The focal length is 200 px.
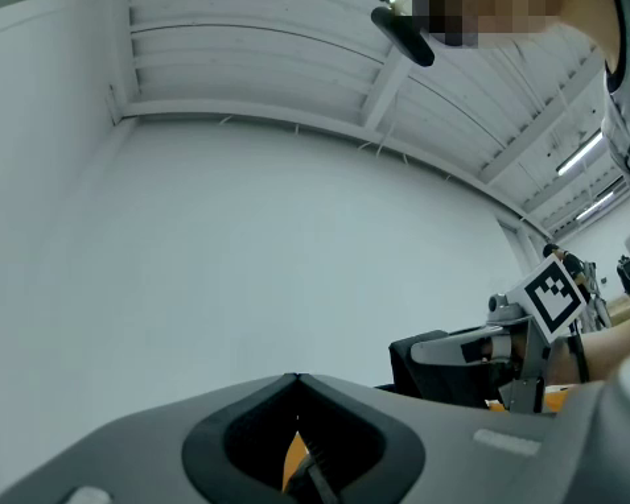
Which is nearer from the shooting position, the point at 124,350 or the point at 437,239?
the point at 124,350

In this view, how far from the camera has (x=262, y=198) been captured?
102.5cm

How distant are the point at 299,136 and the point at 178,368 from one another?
163.6 centimetres

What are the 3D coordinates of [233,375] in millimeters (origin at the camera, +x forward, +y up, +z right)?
(563, -419, -277)

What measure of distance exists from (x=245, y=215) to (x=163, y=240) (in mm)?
392

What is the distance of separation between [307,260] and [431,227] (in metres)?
1.078

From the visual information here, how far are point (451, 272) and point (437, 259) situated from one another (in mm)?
144

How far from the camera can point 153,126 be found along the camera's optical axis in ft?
3.589

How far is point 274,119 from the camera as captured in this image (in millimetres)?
1406

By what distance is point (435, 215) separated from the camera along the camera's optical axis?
154.4cm

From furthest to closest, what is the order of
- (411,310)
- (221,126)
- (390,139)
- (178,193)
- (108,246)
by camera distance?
(390,139) → (221,126) → (411,310) → (178,193) → (108,246)

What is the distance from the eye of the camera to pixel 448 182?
2.008 m

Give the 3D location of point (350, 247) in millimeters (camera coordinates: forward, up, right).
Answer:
(1052, 26, 187)

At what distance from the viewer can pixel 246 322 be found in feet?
2.228

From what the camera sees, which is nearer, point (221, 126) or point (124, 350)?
point (124, 350)

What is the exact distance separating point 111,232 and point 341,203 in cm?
120.5

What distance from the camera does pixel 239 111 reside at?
121.5cm

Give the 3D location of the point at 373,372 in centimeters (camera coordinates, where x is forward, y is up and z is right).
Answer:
(73.8, -50.1, 25.7)

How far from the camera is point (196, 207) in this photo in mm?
862

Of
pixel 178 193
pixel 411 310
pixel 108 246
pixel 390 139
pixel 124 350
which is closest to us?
pixel 124 350

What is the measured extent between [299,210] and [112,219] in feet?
3.045

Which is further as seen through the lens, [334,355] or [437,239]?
[437,239]

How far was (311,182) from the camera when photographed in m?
1.213
